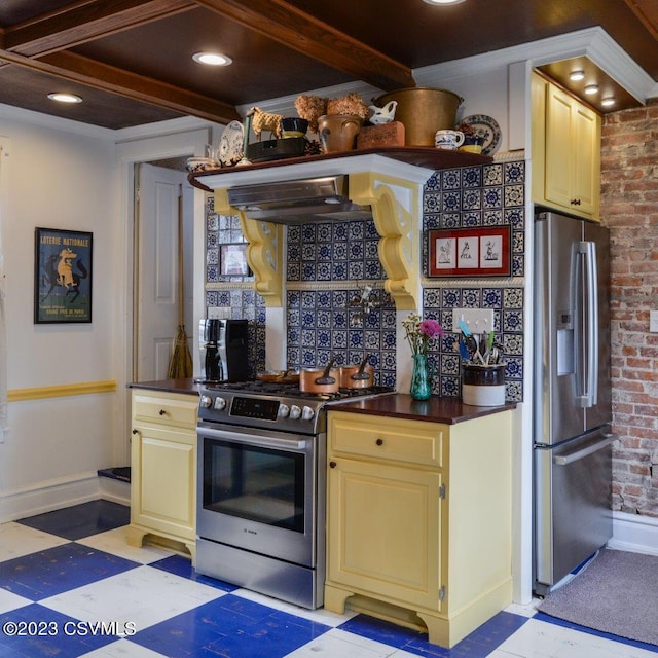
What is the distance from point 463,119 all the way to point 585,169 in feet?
2.56

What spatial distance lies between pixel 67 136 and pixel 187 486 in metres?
2.38

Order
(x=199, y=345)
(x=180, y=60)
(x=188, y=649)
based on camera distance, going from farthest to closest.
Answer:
1. (x=199, y=345)
2. (x=180, y=60)
3. (x=188, y=649)

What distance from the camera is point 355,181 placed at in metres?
3.06

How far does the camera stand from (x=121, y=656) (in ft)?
8.44

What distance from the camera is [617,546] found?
3.76 meters

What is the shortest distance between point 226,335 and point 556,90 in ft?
6.51

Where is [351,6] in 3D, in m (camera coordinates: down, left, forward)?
(-1.19, -0.08, 2.67)

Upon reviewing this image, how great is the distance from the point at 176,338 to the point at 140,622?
2398 mm

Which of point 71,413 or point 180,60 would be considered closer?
point 180,60

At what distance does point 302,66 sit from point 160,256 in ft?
6.73

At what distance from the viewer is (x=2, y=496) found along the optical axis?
13.6 feet

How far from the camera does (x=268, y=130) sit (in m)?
3.45

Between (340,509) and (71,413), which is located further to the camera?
(71,413)

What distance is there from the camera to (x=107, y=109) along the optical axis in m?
4.16

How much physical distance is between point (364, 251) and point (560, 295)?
0.97 meters

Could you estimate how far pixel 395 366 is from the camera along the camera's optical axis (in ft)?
11.4

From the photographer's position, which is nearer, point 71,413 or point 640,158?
point 640,158

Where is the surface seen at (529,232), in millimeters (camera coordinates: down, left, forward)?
(-415, -867, 3109)

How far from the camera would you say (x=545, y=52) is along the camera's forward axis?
3.03m

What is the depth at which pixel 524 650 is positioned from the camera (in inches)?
104

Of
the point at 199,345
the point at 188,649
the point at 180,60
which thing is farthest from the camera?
the point at 199,345

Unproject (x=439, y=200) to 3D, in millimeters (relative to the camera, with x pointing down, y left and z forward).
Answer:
(-592, -511, 3332)
